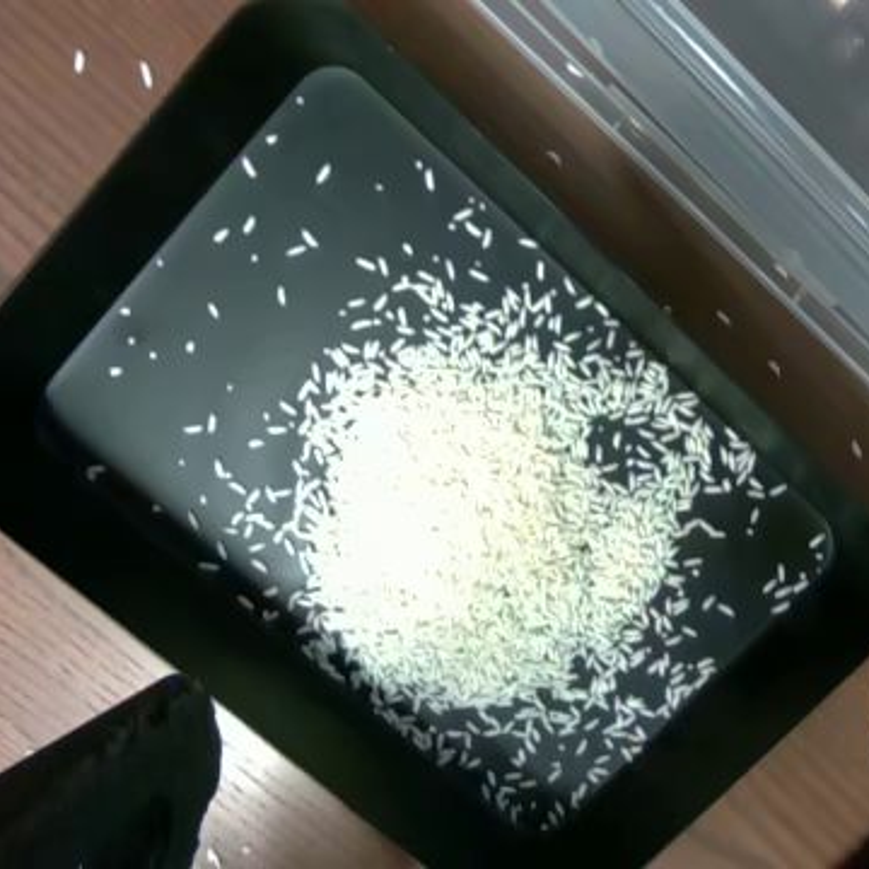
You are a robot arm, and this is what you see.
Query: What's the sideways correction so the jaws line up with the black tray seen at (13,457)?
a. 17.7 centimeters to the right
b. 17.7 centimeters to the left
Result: b.
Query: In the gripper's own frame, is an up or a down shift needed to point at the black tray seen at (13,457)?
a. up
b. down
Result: b.
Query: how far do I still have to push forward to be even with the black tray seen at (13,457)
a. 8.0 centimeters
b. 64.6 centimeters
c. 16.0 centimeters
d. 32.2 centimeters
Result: c.
